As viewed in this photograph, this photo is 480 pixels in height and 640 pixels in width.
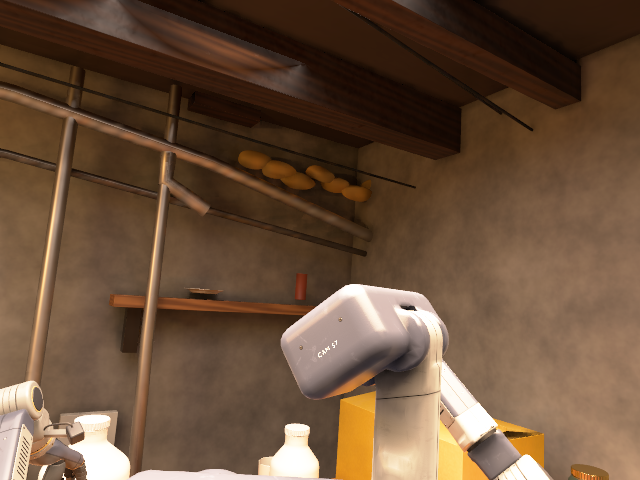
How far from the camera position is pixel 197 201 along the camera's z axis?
207.2 cm

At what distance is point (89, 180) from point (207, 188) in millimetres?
565

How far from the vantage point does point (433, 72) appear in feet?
6.116

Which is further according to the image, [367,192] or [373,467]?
[367,192]

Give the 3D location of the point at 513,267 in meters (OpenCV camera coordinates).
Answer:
(0.780, 0.111, 1.815)

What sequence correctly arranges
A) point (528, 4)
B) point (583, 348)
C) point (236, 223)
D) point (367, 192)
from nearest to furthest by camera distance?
point (528, 4), point (583, 348), point (236, 223), point (367, 192)

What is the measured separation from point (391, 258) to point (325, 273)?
1.378 feet

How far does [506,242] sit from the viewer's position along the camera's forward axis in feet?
6.093

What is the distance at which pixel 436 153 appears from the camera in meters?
2.162

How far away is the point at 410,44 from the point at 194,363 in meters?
1.720

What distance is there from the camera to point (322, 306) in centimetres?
39.0

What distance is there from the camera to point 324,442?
256.1cm

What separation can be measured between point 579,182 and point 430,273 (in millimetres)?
784

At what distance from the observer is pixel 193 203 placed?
6.780 ft

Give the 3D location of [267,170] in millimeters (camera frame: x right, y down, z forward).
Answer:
(-273, -362, 2346)

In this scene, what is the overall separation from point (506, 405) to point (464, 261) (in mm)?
617

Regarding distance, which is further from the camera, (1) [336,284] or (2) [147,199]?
(1) [336,284]

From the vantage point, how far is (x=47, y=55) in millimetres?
1942

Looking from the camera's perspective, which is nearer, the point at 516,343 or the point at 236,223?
the point at 516,343

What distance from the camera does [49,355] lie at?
1.887m

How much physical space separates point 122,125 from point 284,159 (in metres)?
0.902

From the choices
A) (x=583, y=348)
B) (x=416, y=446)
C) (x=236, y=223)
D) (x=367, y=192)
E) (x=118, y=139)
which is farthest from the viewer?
(x=367, y=192)

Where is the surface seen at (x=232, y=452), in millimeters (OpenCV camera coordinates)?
(-442, 1073, 2273)
